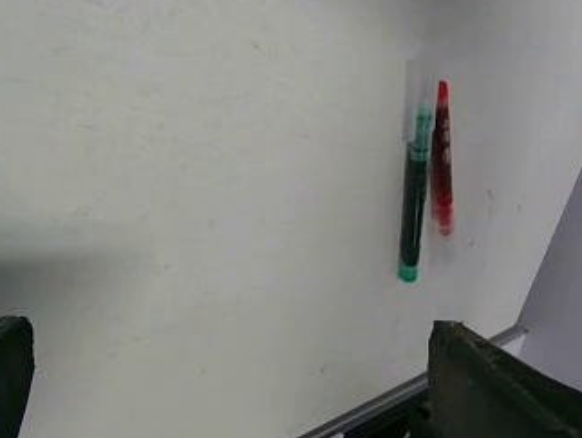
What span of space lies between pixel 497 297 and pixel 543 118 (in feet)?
0.57

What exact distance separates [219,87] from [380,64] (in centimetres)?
10.0

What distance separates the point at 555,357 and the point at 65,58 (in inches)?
26.93

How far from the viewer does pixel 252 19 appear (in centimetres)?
22.8

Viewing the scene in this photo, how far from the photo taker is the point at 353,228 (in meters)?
0.34

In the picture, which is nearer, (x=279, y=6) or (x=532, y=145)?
(x=279, y=6)

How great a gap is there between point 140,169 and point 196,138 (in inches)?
0.94

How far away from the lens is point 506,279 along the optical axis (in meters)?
0.61

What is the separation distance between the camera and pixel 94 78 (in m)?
0.19

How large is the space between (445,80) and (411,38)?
52mm

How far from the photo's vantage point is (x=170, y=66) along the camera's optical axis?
0.21 m

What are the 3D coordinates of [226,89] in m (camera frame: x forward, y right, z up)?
(0.230, -0.021, 0.041)

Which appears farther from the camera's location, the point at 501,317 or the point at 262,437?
the point at 501,317

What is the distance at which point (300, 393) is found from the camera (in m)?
0.37

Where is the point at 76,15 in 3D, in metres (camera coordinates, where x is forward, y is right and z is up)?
(0.174, -0.053, 0.050)

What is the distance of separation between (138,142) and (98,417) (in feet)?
0.33

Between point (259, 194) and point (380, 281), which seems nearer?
point (259, 194)

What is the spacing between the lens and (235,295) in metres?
0.28

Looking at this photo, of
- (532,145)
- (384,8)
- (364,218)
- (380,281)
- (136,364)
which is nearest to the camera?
(136,364)

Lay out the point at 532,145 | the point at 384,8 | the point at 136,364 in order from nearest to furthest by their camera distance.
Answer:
the point at 136,364
the point at 384,8
the point at 532,145

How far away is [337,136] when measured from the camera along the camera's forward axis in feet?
0.97

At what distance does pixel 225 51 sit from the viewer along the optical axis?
0.22m

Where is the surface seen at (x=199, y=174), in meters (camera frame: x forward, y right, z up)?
(0.235, -0.030, 0.015)
